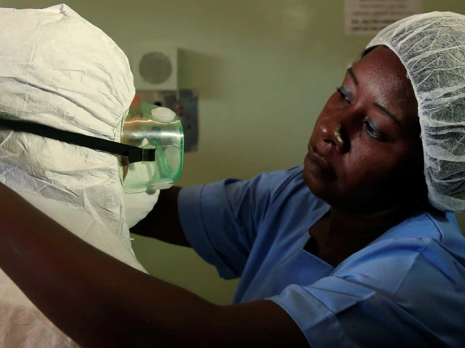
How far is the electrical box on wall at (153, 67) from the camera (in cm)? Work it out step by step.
Edges: (131, 66), (177, 66)
Physical size ≈ 14.2 cm
Apparent size = 177 − 131 = 46 px
Focal length ≈ 460 px
Distance = focal length × physical size / apparent size = 460 × 14.2 / 46 = 142.0 cm
